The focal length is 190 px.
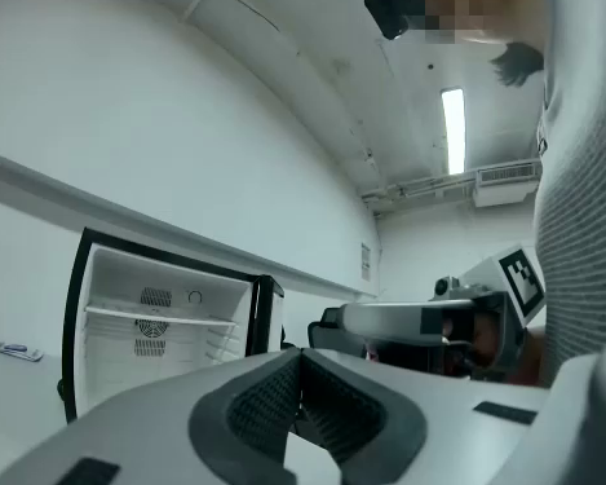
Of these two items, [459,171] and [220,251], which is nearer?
[220,251]

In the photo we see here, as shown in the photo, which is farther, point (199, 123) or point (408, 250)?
point (408, 250)

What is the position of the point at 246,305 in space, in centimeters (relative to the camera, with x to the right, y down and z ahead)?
(-15.3, 17.1, 49.6)

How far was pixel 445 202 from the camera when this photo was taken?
3147 mm

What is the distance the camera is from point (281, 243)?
5.054ft

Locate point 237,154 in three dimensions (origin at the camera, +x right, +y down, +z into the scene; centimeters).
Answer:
(-47.5, -64.6, 131.6)

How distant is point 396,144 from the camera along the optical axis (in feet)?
7.821

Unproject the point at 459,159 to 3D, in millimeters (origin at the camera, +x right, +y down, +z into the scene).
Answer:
(1872, -1006, 1907)

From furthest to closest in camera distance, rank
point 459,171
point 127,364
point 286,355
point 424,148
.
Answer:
1. point 424,148
2. point 459,171
3. point 127,364
4. point 286,355

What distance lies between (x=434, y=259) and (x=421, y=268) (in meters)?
0.269

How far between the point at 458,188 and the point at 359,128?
2.100 metres

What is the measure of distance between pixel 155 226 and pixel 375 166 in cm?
256.7

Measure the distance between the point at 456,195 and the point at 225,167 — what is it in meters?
3.775

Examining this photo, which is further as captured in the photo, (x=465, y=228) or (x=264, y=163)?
(x=465, y=228)

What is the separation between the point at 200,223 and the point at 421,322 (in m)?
1.161

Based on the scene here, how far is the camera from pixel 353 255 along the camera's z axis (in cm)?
261.5

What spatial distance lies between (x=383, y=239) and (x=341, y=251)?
1.656 meters

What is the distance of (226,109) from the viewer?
4.225ft

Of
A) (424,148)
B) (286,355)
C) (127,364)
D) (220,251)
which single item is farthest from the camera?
(424,148)

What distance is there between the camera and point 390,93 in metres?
1.786

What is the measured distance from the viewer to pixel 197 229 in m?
1.025

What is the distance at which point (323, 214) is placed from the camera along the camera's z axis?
2.148m

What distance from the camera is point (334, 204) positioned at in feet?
7.834
